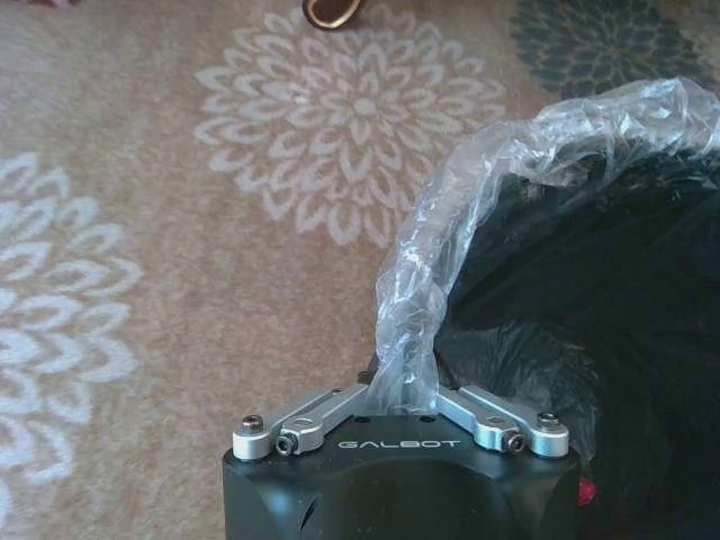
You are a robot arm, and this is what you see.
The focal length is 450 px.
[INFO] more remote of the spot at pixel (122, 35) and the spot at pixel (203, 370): the spot at pixel (122, 35)
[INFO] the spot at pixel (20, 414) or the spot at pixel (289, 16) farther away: the spot at pixel (289, 16)
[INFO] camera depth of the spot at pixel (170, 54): 61 centimeters
